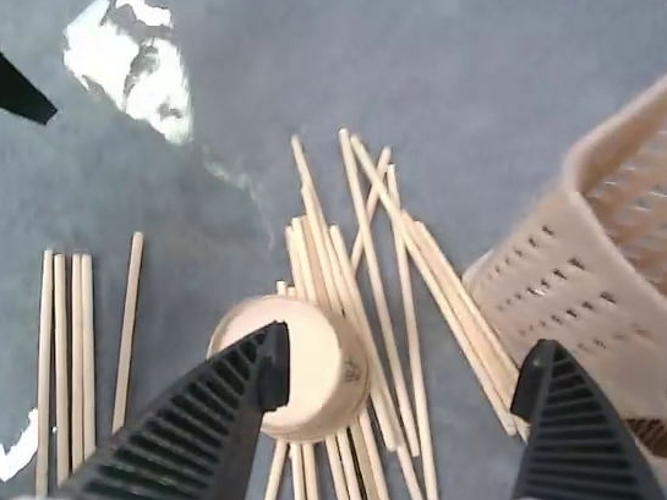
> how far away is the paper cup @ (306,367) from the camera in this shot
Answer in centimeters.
21.0 centimeters
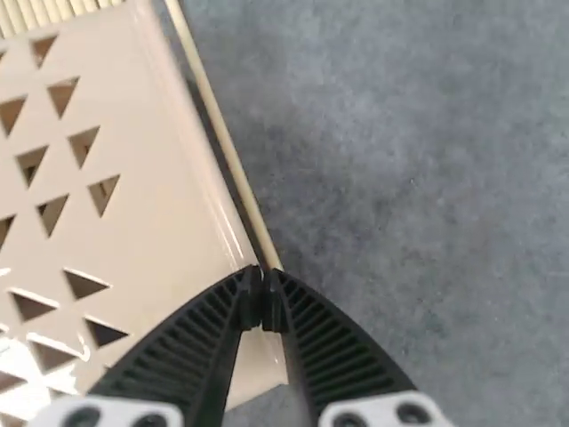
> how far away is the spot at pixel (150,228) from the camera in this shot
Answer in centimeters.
12.2 centimeters
